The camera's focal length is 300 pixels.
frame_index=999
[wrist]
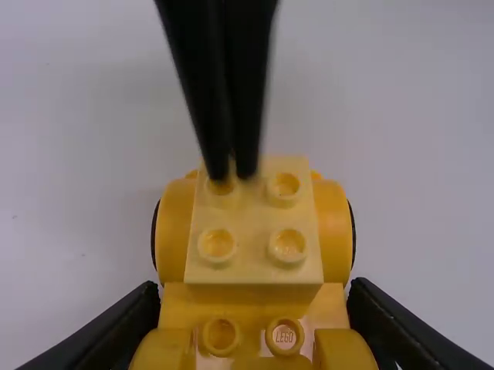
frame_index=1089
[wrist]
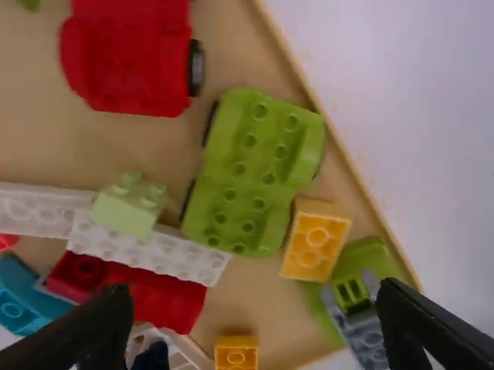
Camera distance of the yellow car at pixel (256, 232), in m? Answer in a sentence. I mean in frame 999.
The photo places the yellow car at pixel (256, 232) at a depth of 0.072 m.
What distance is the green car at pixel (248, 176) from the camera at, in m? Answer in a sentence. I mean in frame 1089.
The camera is separated from the green car at pixel (248, 176) by 0.160 m.
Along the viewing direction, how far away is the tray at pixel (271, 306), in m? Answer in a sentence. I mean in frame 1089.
Along the camera's viewing axis, the tray at pixel (271, 306) is 0.233 m out.
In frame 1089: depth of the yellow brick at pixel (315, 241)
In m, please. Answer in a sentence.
The z-distance from the camera to the yellow brick at pixel (315, 241) is 0.179 m.
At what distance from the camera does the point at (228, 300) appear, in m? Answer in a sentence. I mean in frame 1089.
Judging by eye, the point at (228, 300) is 0.230 m from the camera.
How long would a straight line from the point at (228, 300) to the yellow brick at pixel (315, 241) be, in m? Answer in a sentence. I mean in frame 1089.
The vector from the point at (228, 300) to the yellow brick at pixel (315, 241) has a length of 0.094 m.
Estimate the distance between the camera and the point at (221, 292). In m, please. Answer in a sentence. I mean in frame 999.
The depth of the point at (221, 292) is 0.073 m.
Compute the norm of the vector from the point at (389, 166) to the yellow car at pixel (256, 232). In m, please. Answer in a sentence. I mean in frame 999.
The distance from the point at (389, 166) to the yellow car at pixel (256, 232) is 0.089 m.
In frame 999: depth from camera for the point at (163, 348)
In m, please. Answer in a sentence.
From the lens, the point at (163, 348) is about 0.069 m away.
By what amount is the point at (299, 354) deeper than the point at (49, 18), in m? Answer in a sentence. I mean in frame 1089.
The depth gap between the point at (49, 18) and the farther point at (299, 354) is 0.107 m.
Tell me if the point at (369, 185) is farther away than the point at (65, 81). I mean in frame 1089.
Yes.
